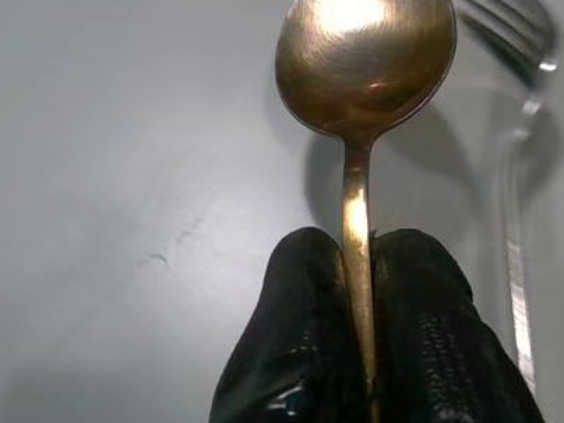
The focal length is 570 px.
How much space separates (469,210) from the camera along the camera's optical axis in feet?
0.419

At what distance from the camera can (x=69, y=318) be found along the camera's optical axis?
12.7 centimetres

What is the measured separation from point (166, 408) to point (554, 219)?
3.66 inches

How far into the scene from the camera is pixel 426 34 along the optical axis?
0.119 meters

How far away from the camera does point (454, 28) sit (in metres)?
0.120

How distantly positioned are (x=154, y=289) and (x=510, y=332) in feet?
0.253

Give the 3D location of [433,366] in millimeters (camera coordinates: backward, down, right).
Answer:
(-64, 18, 17)

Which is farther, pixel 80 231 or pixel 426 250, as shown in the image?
pixel 80 231

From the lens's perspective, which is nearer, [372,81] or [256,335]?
[256,335]

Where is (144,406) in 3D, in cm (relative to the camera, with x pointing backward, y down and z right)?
(-11.5, 3.9, -2.7)

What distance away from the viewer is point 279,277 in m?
0.084

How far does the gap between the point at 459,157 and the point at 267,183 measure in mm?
47

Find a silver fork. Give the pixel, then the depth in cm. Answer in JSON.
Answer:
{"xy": [511, 141], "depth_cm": 13.7}

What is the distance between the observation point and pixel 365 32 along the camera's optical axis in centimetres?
12.1

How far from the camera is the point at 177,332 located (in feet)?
0.402

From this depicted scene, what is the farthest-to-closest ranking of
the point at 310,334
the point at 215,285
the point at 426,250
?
the point at 215,285, the point at 426,250, the point at 310,334

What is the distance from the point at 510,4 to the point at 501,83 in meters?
0.031

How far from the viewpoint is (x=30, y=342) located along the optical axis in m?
0.125
